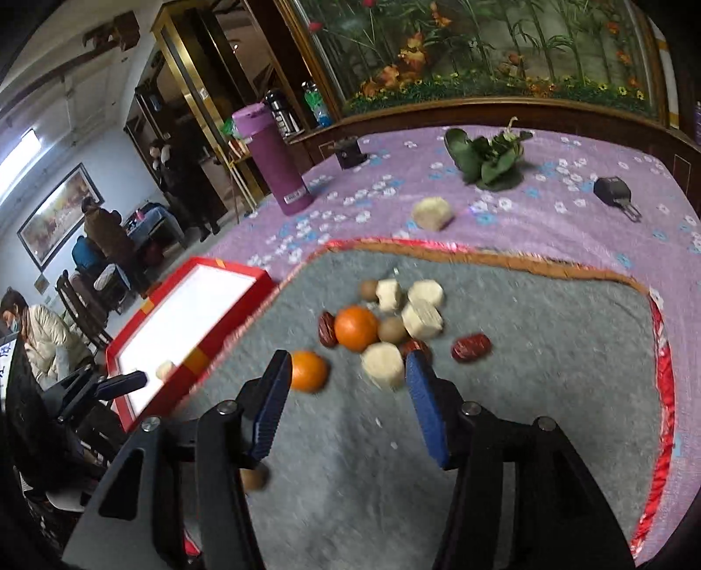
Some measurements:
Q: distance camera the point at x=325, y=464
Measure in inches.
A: 6.0 inches
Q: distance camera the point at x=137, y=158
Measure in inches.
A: 134.9 inches
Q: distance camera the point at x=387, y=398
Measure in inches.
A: 6.9 inches
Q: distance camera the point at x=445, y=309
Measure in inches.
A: 8.2 inches
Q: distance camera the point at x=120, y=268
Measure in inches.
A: 101.1 inches
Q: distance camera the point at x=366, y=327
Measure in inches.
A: 7.8 inches
